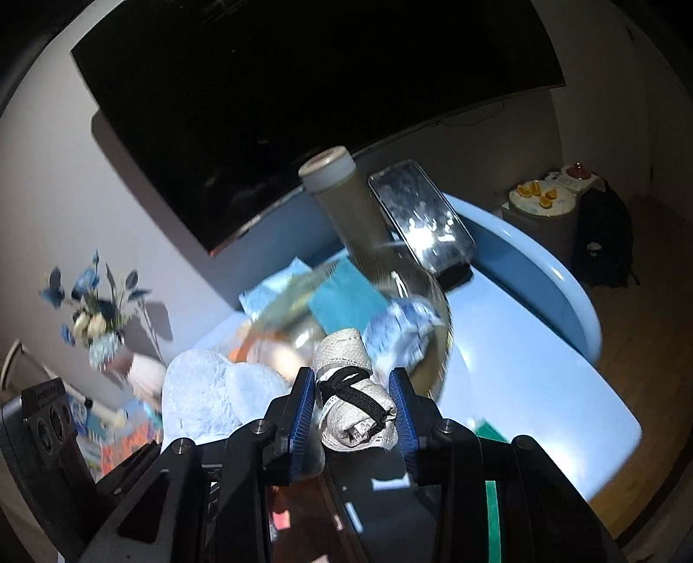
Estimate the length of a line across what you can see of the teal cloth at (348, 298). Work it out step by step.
Real size ≈ 9.0 cm
Opposite edges: (320, 326), (368, 280)
Apparent size = √((368 - 320)² + (326 - 280)²) = 66 px
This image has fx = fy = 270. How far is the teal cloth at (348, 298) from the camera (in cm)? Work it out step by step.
Distance = focal length × real size / apparent size = 270 × 9.0 / 66 = 36.8 cm
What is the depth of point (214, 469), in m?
0.062
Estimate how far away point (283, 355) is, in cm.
32.7
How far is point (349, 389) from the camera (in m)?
0.107
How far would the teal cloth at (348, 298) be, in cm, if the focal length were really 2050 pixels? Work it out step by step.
Distance = focal length × real size / apparent size = 2050 × 9.0 / 66 = 279.5 cm
